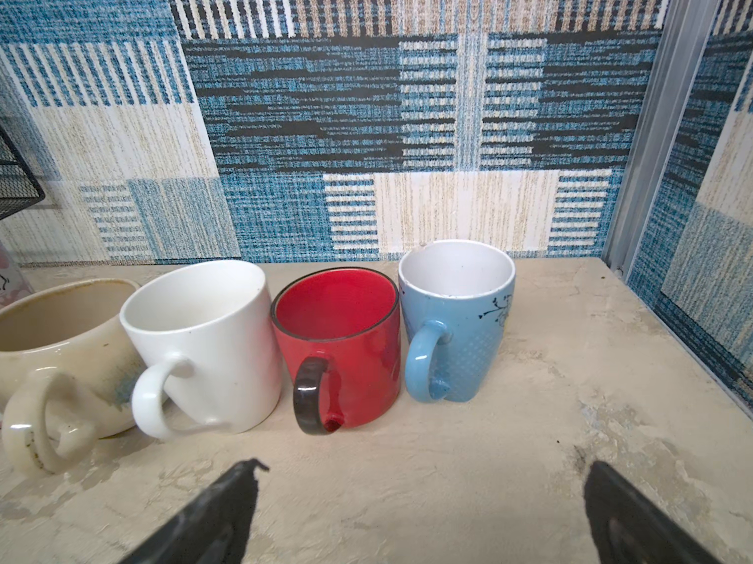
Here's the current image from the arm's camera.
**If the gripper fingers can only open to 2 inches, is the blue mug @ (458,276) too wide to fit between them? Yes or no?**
Yes.

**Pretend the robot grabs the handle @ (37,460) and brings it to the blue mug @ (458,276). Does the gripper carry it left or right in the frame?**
right

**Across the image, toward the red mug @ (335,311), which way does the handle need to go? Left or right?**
right

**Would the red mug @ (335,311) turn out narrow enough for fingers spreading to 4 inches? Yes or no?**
Yes.

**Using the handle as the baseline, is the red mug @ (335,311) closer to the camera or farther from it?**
farther

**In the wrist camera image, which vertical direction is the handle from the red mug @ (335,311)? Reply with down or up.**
down

